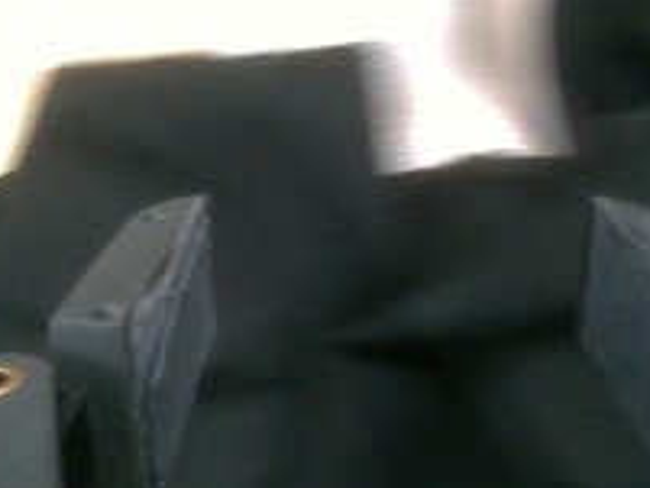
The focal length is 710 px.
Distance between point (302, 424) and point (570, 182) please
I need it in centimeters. Straight line: 9.7cm.
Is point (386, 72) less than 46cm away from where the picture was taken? yep
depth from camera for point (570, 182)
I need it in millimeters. I'd say 193mm.
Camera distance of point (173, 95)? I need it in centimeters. Roughly 21.4cm from the viewpoint.
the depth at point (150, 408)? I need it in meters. Roughly 0.077m from the viewpoint.
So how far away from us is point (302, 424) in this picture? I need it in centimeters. It's roughly 17.8cm from the lens.
